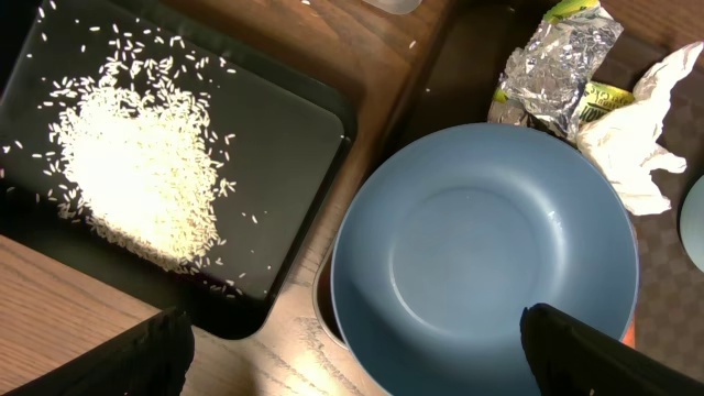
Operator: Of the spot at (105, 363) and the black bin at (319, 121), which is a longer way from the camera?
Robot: The black bin at (319, 121)
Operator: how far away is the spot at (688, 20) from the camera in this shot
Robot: 10.6 inches
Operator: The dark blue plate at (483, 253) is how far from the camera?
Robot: 11.0 inches
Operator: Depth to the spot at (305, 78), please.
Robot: 10.4 inches
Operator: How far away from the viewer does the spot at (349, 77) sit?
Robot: 10.7 inches
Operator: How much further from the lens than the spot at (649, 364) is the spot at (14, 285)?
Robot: 8.7 inches
